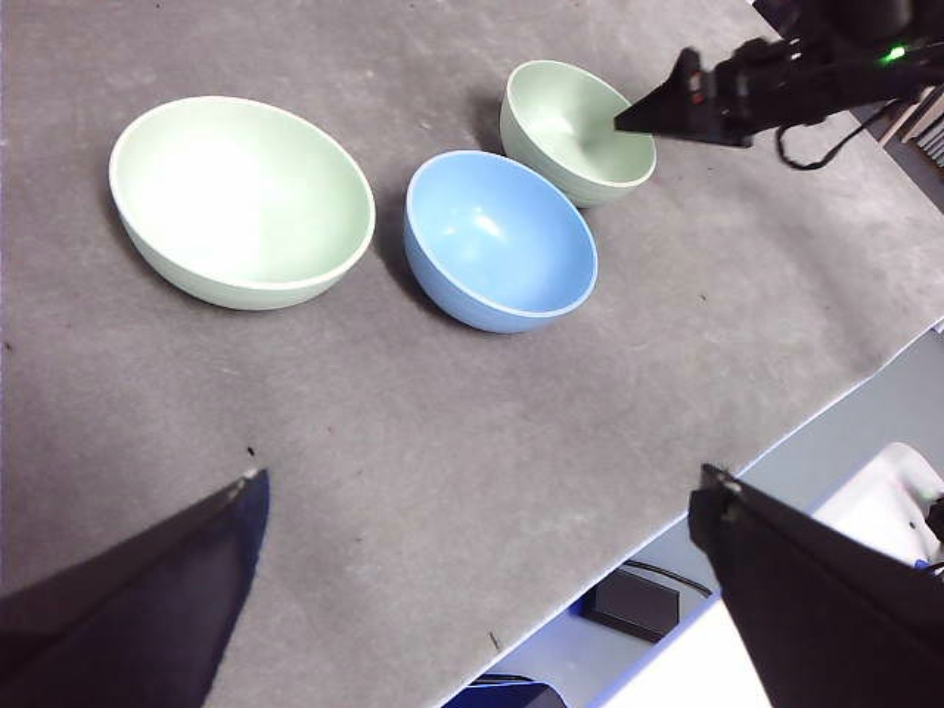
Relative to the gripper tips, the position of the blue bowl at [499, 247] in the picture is higher.
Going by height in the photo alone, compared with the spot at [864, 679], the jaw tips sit higher.
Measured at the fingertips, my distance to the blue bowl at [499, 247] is 37.5cm.
